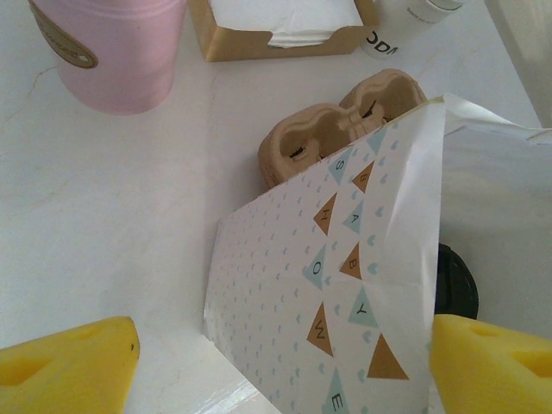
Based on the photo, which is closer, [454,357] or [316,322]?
[454,357]

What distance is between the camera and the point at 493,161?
15.0cm

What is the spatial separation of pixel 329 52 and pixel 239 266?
324 mm

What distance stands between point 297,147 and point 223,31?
0.434 ft

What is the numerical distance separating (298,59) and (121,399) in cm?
40.8

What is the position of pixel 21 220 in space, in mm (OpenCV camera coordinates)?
(-210, 11, 277)

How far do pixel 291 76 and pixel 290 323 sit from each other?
337 mm

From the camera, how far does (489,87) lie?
0.554 meters

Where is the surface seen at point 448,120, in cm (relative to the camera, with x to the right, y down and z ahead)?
(5.4, -2.7, 10.5)

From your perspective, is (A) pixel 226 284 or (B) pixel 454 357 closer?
(B) pixel 454 357

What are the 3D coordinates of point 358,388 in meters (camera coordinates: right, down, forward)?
(0.023, 0.052, 0.096)

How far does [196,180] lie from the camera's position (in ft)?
1.113

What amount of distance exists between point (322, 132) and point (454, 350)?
286 mm

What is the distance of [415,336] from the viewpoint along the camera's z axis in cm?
8.6

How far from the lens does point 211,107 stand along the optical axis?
1.185 feet

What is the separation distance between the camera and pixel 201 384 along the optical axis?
12.02 inches

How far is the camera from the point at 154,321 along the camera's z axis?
301 mm

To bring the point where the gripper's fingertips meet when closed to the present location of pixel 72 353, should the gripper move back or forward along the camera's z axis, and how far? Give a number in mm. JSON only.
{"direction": "back", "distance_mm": 23}

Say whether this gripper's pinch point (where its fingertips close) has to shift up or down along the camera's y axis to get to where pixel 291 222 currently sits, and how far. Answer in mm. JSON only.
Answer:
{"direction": "up", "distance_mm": 27}

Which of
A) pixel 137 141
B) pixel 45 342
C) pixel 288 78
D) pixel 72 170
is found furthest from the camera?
pixel 288 78

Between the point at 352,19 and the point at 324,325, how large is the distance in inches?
15.97

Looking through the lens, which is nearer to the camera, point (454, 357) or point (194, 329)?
point (454, 357)

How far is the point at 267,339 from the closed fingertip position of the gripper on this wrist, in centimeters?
7.3

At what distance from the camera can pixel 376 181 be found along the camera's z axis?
11.2 centimetres

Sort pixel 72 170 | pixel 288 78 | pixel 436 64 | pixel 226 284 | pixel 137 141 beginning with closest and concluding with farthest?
pixel 226 284 → pixel 72 170 → pixel 137 141 → pixel 288 78 → pixel 436 64

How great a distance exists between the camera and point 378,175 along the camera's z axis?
0.112 meters

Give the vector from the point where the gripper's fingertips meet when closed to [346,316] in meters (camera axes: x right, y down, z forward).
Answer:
(0.020, 0.000, 0.012)
